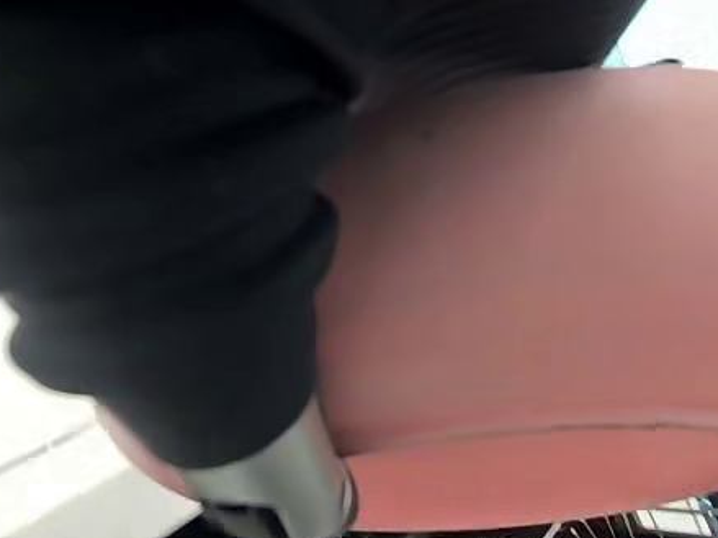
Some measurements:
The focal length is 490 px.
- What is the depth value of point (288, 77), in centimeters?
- 6.8 centimeters.
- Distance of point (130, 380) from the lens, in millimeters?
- Point (130, 380) sits about 69 millimeters away.
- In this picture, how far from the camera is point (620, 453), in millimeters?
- Close to 91 millimeters.
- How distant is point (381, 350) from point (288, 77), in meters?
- It comes to 0.042 meters.
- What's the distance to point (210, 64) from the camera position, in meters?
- Maybe 0.060 meters.
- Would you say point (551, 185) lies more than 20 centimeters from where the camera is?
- No
